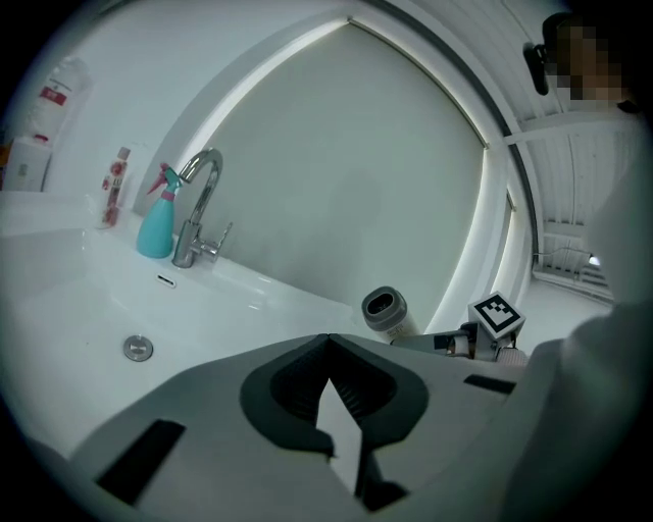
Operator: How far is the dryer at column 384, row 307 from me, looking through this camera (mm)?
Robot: About 219 millimeters
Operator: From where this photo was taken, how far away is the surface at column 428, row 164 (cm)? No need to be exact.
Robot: About 66 centimeters
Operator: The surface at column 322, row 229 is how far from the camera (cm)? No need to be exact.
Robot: About 57 centimeters
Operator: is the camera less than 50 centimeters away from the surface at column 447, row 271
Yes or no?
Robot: No
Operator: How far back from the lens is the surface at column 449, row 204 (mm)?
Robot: About 751 millimeters
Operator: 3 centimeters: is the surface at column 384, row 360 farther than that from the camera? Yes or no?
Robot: Yes
